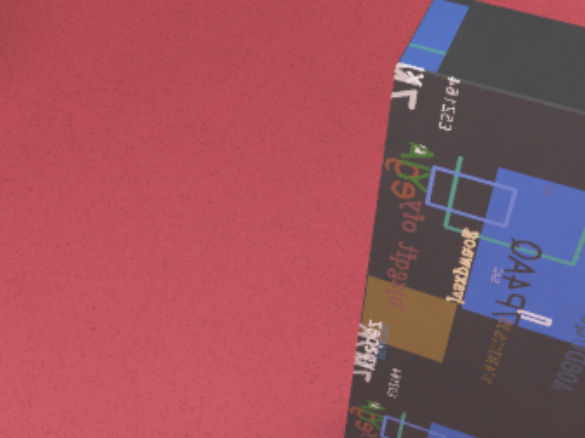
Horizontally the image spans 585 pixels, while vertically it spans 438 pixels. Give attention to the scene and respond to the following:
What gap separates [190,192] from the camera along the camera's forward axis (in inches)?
27.56

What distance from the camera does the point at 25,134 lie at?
741 millimetres

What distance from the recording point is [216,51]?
83.4 centimetres

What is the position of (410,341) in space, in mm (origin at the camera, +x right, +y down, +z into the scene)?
(55, 57, 418)

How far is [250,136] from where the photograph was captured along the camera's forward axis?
750 mm

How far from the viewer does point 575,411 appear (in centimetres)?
40.6

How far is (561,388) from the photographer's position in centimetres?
40.0

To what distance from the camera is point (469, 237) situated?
1.187 feet

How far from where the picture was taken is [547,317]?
37.4cm

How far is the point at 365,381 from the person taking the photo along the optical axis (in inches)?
17.80
